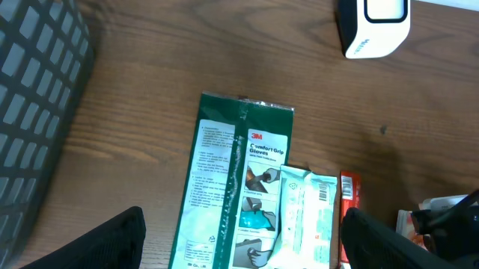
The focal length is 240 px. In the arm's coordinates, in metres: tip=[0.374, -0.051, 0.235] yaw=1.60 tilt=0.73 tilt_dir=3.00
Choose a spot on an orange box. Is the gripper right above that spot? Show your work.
Orange box: at (349, 178)
Going straight down, the gripper lands at: (213, 205)
Error right in the image ≈ 0.198 m
Error up in the image ≈ 0.038 m
Image right, in the arm's axes = (cos(yaw), sin(yaw)) = (cos(1.60), sin(1.60)) = (-0.029, 1.000)
Image up, in the arm's axes = (-sin(yaw), cos(yaw)) = (-1.000, -0.029)
Move = error right · image right + error up · image up = 0.198 · (-0.029, 1.000) + 0.038 · (-1.000, -0.029) = (-0.044, 0.197) m
New position = tip + move = (0.374, -0.051) + (-0.044, 0.197) = (0.330, 0.146) m
Distance to move = √((-0.044)² + 0.197²) = 0.202 m
Lined up (within 0.02 m)? 0.202 ≥ 0.02, so no
